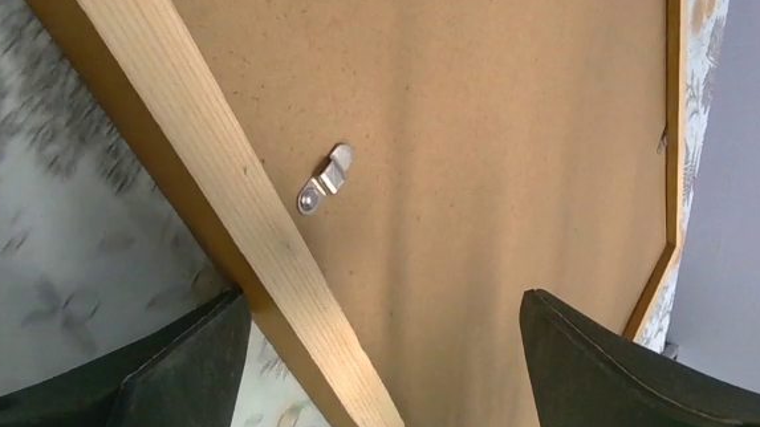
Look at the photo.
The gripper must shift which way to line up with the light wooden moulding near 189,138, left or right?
left
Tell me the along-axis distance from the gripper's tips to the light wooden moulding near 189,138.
0.5 cm
